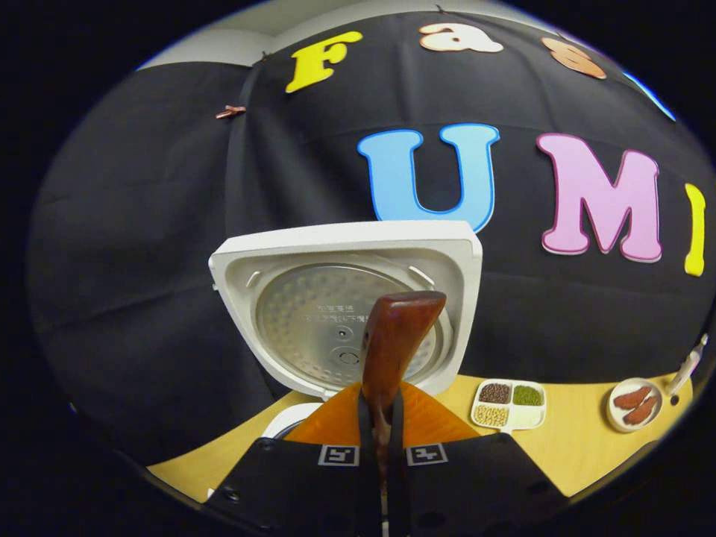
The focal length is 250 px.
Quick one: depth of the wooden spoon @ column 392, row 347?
9.3 cm
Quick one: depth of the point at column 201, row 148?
56.0 cm
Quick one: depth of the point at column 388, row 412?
9.8 cm
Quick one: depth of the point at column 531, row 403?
31.1 cm
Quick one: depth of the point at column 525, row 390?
35.5 cm
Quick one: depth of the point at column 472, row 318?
16.3 cm
